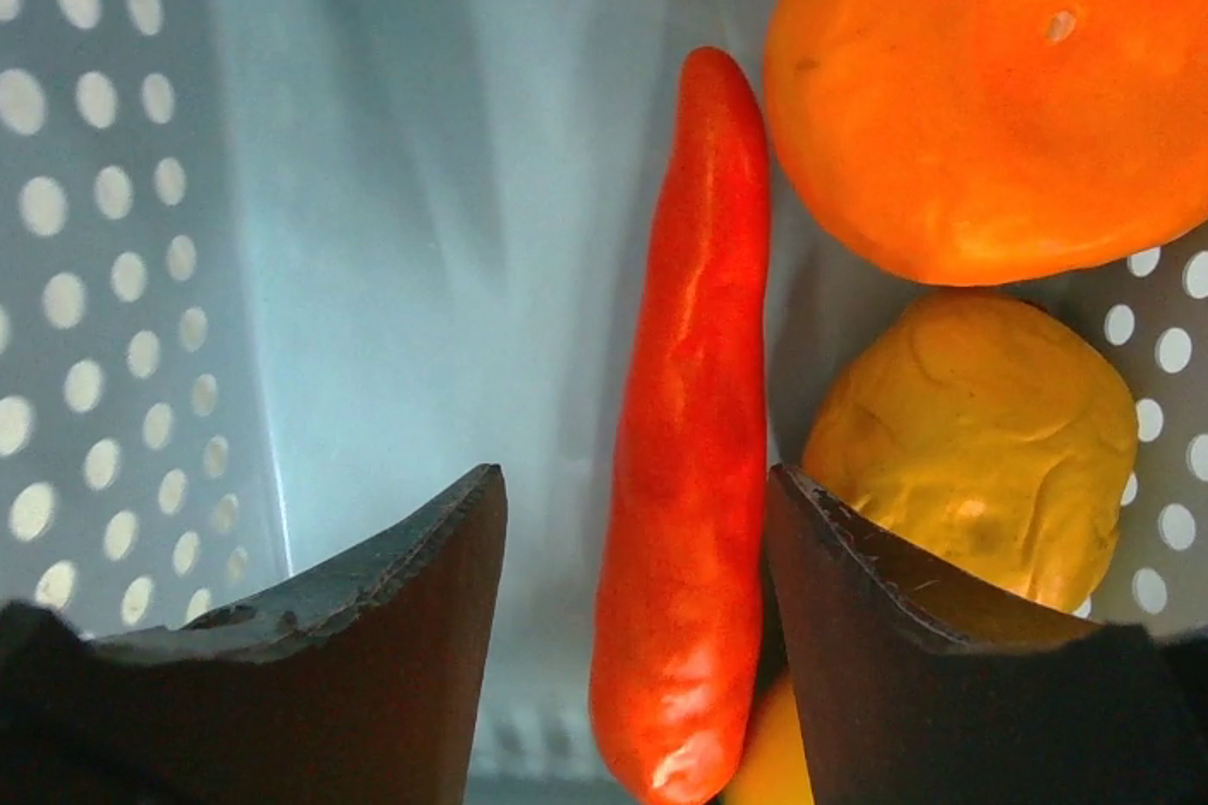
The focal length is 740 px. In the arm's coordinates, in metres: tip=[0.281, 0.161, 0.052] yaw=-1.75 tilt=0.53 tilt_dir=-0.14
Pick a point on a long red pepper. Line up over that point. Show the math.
Long red pepper: pixel (676, 634)
Going straight down, the gripper lands at: (637, 459)
Error right in the image ≈ 0.009 m
Error up in the image ≈ -0.038 m
Image right, in the arm's axes = (cos(yaw), sin(yaw)) = (cos(-1.75), sin(-1.75)) = (-0.178, -0.984)
Image up, in the arm's axes = (-sin(yaw), cos(yaw)) = (0.984, -0.178)
Move = error right × image right + error up × image up = 0.009 × (-0.178, -0.984) + (-0.038) × (0.984, -0.178) = (-0.039, -0.002) m
New position = tip + move = (0.281, 0.161) + (-0.039, -0.002) = (0.242, 0.159) m
Length of the move = √((-0.039)² + (-0.002)²) = 0.039 m
Already lined up (within 0.02 m)? 0.039 ≥ 0.02, so no
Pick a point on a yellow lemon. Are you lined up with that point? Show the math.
Yellow lemon: pixel (973, 435)
Going straight down, the gripper lands at: (637, 459)
Error right in the image ≈ 0.061 m
Error up in the image ≈ 0.014 m
Image right, in the arm's axes = (cos(yaw), sin(yaw)) = (cos(-1.75), sin(-1.75)) = (-0.178, -0.984)
Image up, in the arm's axes = (-sin(yaw), cos(yaw)) = (0.984, -0.178)
Move = error right × image right + error up × image up = 0.061 × (-0.178, -0.984) + 0.014 × (0.984, -0.178) = (0.003, -0.063) m
New position = tip + move = (0.281, 0.161) + (0.003, -0.063) = (0.284, 0.098) m
Length of the move = √(0.003² + (-0.063)²) = 0.063 m
Lined up (within 0.02 m)? 0.063 ≥ 0.02, so no
